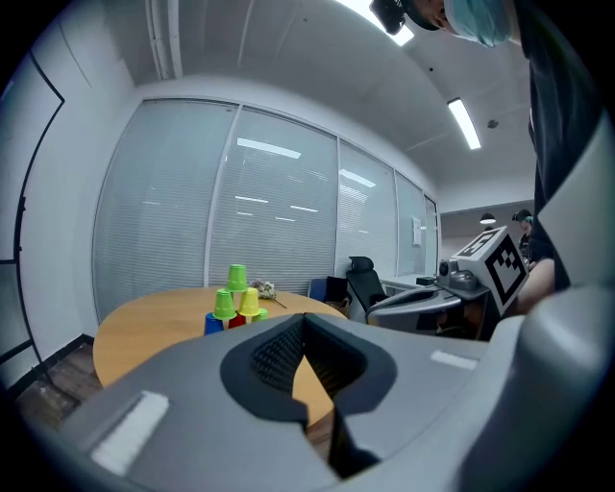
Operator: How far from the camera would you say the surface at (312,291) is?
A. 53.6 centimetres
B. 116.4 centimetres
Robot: B. 116.4 centimetres
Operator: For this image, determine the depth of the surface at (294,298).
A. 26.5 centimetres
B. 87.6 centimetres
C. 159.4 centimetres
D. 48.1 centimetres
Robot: B. 87.6 centimetres
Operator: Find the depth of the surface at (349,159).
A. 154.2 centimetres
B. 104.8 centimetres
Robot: A. 154.2 centimetres
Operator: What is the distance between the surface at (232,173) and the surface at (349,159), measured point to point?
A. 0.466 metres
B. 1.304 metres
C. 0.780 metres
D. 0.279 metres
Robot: B. 1.304 metres
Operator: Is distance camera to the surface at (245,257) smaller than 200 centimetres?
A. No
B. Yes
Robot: B. Yes
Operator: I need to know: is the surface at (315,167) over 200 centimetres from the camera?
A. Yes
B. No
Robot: B. No
